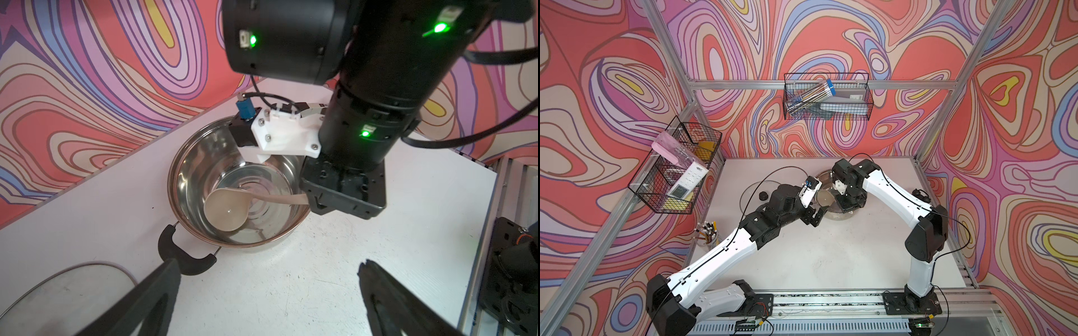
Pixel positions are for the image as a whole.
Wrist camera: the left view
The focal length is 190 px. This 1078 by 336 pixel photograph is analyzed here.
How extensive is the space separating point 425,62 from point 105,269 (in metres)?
0.50

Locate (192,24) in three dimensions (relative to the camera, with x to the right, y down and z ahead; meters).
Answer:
(-0.202, -0.341, 0.486)

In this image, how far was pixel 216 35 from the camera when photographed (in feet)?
1.79

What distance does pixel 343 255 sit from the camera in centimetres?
35.6

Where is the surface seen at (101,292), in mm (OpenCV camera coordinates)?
(-288, 204, 320)

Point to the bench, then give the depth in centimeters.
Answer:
(290, 290), 32.3 centimeters

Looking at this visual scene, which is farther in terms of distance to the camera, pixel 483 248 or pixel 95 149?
pixel 95 149

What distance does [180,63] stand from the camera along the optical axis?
512 mm

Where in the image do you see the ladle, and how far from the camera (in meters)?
(226, 210), 0.345 meters

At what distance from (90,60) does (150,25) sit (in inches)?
5.70

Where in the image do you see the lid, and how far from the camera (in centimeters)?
[73,290], 32.1 centimeters

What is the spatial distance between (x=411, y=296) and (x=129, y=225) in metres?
0.47

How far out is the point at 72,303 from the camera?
31.1cm

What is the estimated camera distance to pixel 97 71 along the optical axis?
0.40 metres

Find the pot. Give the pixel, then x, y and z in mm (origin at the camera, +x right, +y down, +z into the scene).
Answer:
[186,180], at (-156, 27, 349)

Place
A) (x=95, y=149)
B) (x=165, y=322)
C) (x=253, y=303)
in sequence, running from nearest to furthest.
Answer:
(x=165, y=322) < (x=253, y=303) < (x=95, y=149)

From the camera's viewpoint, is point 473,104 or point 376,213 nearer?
point 376,213

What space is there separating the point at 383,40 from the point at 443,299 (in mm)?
424

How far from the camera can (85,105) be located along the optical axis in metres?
0.41

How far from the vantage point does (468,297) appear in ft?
1.05

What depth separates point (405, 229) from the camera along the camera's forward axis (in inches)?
15.17
